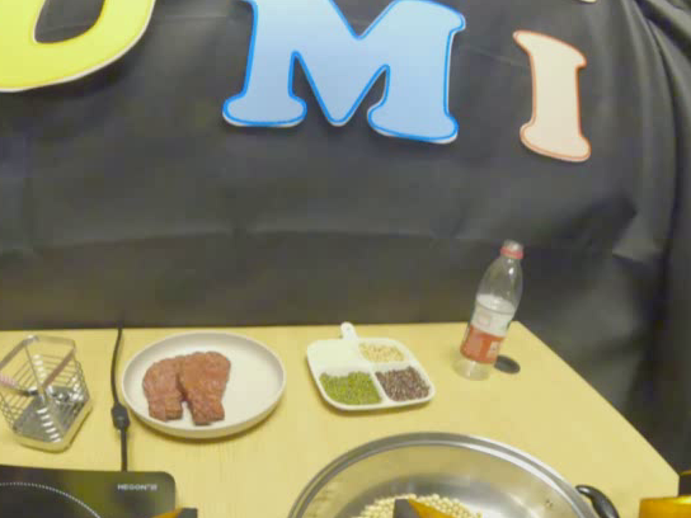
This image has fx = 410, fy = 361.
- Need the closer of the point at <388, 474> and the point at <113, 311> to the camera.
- The point at <388, 474> is nearer.
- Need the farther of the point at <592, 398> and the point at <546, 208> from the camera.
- The point at <546, 208> is further away.
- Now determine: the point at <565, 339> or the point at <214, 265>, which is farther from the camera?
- The point at <565, 339> is more distant.
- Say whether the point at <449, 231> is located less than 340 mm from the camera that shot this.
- no
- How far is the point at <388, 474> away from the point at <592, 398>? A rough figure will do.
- approx 449 mm
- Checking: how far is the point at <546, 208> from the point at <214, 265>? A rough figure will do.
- 603 mm or so.
